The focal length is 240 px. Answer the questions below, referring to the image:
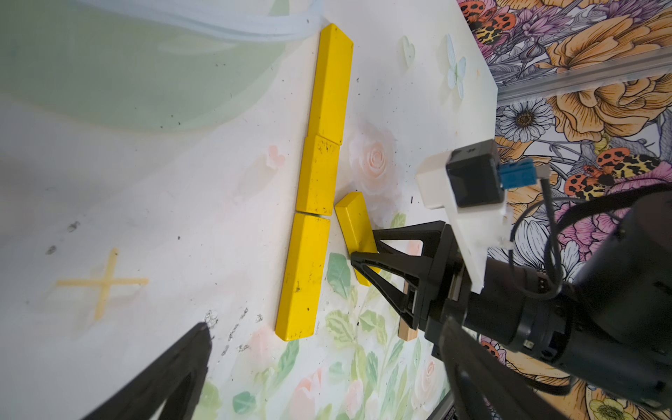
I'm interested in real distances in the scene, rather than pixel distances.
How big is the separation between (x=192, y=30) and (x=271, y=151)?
76 mm

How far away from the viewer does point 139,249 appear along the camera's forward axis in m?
0.121

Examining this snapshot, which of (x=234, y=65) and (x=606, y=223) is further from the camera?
(x=606, y=223)

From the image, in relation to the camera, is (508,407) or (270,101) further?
(270,101)

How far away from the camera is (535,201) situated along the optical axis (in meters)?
0.639

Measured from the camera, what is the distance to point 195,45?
134mm

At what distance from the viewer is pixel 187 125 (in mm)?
134

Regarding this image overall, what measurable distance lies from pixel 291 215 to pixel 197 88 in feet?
0.320

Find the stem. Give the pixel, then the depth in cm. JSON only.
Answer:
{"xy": [319, 174], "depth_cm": 18.9}

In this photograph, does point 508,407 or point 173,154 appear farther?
point 173,154

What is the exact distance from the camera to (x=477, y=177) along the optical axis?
0.148m

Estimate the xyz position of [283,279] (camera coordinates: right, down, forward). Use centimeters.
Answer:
(-3.5, 5.5, 18.2)

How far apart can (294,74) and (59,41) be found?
0.123 meters

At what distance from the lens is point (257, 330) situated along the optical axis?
6.66 inches

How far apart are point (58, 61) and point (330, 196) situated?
6.33 inches

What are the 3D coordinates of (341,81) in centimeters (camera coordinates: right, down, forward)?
(1.0, -9.8, 20.1)

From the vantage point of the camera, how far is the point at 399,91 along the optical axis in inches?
11.42

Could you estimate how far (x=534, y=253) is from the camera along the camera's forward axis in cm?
62.6
